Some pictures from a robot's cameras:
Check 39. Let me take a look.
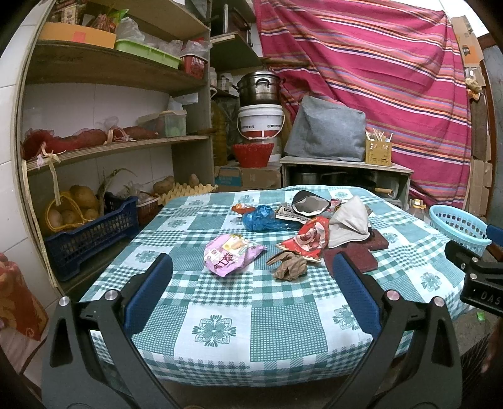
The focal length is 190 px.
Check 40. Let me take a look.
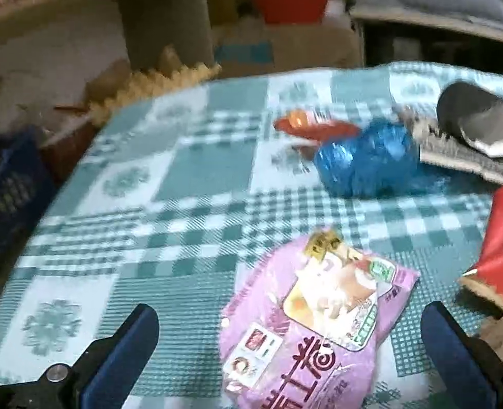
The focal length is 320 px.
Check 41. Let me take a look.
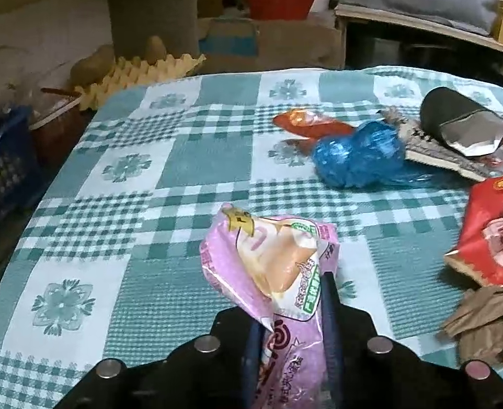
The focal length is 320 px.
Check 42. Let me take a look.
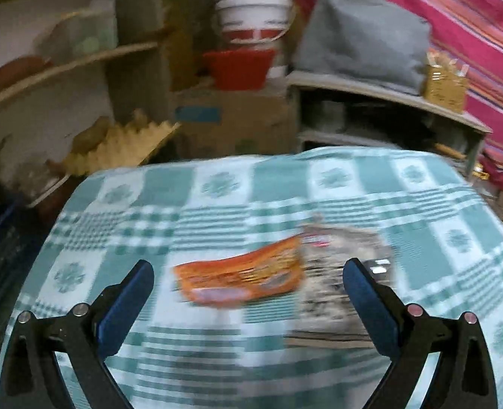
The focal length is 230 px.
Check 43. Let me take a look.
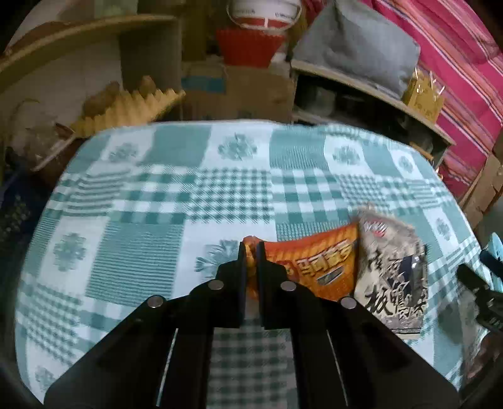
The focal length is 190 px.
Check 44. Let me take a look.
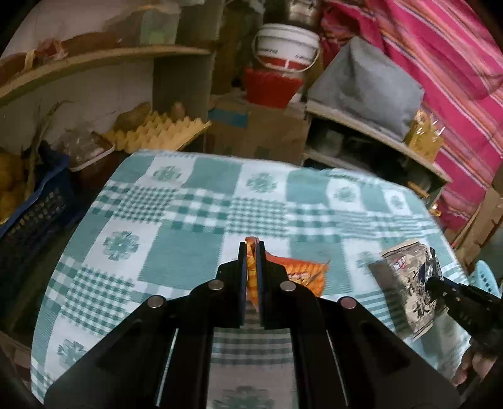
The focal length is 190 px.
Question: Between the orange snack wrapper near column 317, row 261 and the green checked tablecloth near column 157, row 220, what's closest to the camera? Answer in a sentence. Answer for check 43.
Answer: Comparing how far the orange snack wrapper near column 317, row 261 and the green checked tablecloth near column 157, row 220 are from the camera, the nearer is the orange snack wrapper.

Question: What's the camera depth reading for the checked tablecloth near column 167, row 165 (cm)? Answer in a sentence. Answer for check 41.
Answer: Measured from the camera, the checked tablecloth near column 167, row 165 is 28.9 cm away.

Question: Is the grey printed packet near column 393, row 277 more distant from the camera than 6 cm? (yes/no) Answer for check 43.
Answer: Yes

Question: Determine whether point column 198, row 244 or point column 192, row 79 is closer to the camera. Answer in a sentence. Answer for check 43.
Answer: Between point column 192, row 79 and point column 198, row 244, the nearer to the camera turns out to be point column 198, row 244.

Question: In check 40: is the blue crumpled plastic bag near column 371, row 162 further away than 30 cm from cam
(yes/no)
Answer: No

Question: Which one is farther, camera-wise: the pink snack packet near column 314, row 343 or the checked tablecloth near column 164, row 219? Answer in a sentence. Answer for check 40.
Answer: Ranking the pink snack packet near column 314, row 343 and the checked tablecloth near column 164, row 219 by depth, the farther comes out as the checked tablecloth.

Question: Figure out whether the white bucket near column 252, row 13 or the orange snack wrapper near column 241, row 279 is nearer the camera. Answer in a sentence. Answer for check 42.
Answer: Comparing the orange snack wrapper near column 241, row 279 with the white bucket near column 252, row 13, the nearer to the camera is the orange snack wrapper.

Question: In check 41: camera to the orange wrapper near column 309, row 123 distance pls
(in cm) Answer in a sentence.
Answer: The orange wrapper near column 309, row 123 is at a depth of 25.6 cm.

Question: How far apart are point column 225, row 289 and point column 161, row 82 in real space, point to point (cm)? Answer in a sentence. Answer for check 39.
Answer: The distance from point column 225, row 289 to point column 161, row 82 is 89.4 cm.

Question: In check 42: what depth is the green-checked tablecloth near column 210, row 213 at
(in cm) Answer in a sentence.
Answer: The green-checked tablecloth near column 210, row 213 sits 27.3 cm from the camera.

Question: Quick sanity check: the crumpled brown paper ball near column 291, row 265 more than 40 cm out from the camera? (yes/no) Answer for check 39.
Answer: No

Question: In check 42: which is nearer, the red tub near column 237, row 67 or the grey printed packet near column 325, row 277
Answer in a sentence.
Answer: Of the red tub near column 237, row 67 and the grey printed packet near column 325, row 277, nearest the camera position is the grey printed packet.

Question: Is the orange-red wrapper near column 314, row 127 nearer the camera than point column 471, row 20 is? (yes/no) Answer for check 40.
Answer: Yes

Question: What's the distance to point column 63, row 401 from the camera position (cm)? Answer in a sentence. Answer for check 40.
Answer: Looking through the camera, point column 63, row 401 is about 5.6 cm away.

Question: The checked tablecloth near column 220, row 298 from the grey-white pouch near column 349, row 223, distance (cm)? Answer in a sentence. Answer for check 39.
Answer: The 3D distance between the checked tablecloth near column 220, row 298 and the grey-white pouch near column 349, row 223 comes to 25.3 cm.

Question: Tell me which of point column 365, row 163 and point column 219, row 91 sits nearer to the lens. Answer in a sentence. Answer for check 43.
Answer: For point column 365, row 163 versus point column 219, row 91, closer to the camera is point column 365, row 163.

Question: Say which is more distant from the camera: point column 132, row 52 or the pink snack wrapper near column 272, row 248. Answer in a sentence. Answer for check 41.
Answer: Ranking point column 132, row 52 and the pink snack wrapper near column 272, row 248 by depth, the farther comes out as point column 132, row 52.

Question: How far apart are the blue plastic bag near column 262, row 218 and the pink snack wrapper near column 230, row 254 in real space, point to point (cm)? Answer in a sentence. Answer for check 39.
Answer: In the real scene, the blue plastic bag near column 262, row 218 and the pink snack wrapper near column 230, row 254 are separated by 12.0 cm, point to point.

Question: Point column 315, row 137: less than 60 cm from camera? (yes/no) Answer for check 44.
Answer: No

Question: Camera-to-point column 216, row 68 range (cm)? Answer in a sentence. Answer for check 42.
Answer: The z-distance from the camera to point column 216, row 68 is 60.7 cm.

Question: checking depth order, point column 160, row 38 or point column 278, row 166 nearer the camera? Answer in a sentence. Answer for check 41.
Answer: Point column 160, row 38 and point column 278, row 166 differ in depth, and the closer of them is point column 278, row 166.

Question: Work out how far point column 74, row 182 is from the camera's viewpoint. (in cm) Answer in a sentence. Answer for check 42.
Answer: Point column 74, row 182 has a depth from the camera of 42.3 cm.

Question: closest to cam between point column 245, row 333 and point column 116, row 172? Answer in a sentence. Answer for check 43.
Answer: Looking at point column 245, row 333 and point column 116, row 172, what sits nearer the lens is point column 245, row 333.

